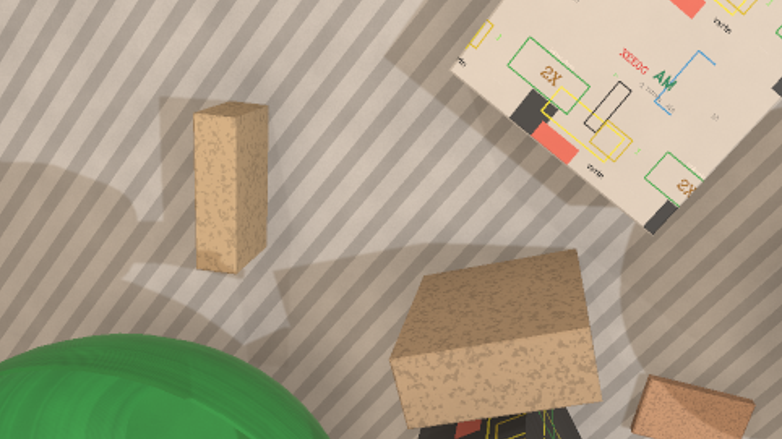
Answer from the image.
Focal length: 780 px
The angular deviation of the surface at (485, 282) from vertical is 0 degrees.
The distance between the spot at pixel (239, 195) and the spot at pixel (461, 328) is 11.1 centimetres.
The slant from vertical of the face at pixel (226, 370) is 13 degrees.
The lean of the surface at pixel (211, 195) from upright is 90 degrees.
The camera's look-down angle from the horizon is 72 degrees.
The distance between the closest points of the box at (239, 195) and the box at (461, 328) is 7.6 centimetres.
